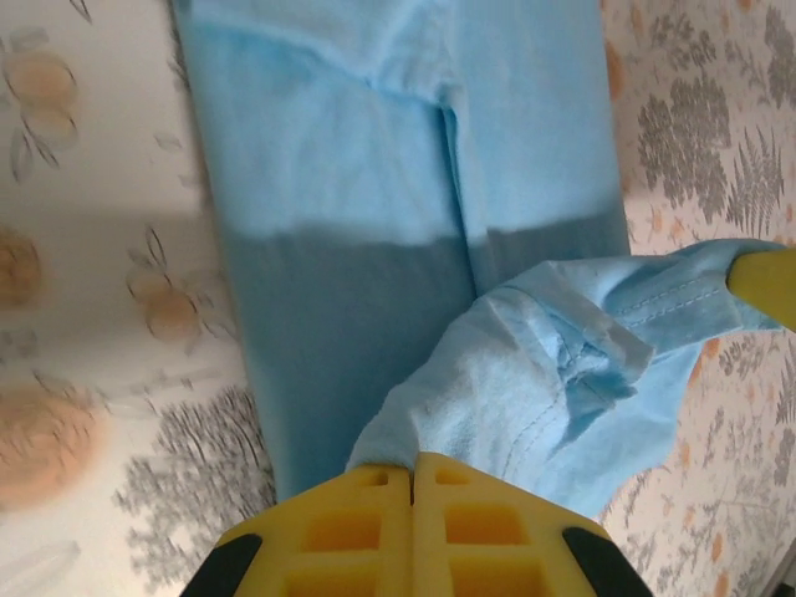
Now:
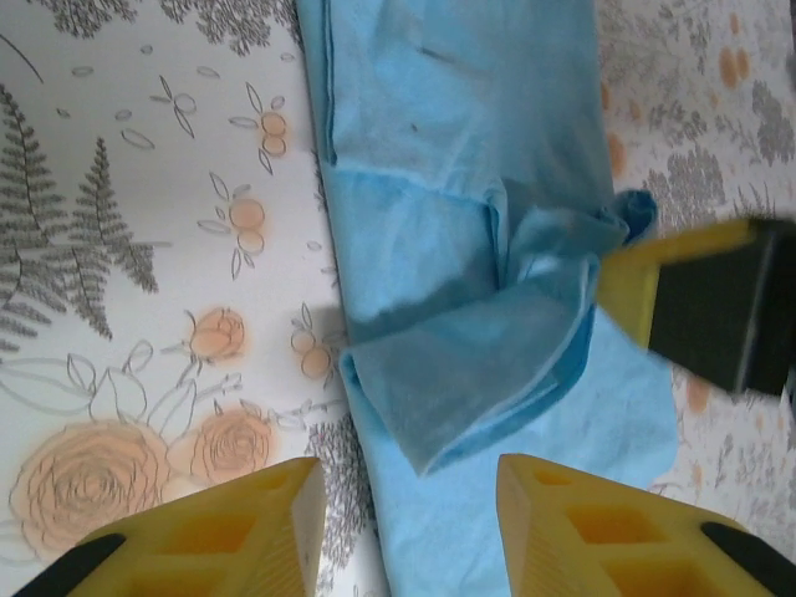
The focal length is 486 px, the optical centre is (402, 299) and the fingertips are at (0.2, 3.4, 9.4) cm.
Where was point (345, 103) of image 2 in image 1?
out of view
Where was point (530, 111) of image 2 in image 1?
out of view
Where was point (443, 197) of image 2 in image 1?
[375, 90]
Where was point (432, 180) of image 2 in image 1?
[357, 61]
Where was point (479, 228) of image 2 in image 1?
[428, 139]
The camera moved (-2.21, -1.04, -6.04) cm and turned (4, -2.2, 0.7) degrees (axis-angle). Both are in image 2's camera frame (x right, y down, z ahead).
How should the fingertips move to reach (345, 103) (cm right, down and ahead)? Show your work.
Same point in image 1: out of view, so can't triangulate
Estimated depth ≈ 18.9 cm
Right of the camera = (x - centre x) × depth / focal length = (345 - 402) × 18.9 / 486 = -2.2 cm
Down from the camera = (y - centre y) × depth / focal length = (103 - 299) × 18.9 / 486 = -7.6 cm
Offset = (right, down, depth) - fingertips = (-2.2, -7.6, 18.9) - (0.2, 3.4, 9.4) = (-2.4, -11.0, 9.5) cm
Between the fingers? no
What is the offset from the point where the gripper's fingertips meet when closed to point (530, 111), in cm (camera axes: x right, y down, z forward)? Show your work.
Same point in image 1: out of view, so can't triangulate
Estimated depth ≈ 25.8 cm
Right of the camera ≈ 6.9 cm
Down from the camera ≈ -10.1 cm
Offset = (right, down, depth) - fingertips = (6.9, -10.1, 25.8) - (0.2, 3.4, 9.4) = (6.7, -13.5, 16.4) cm
Between the fingers? no
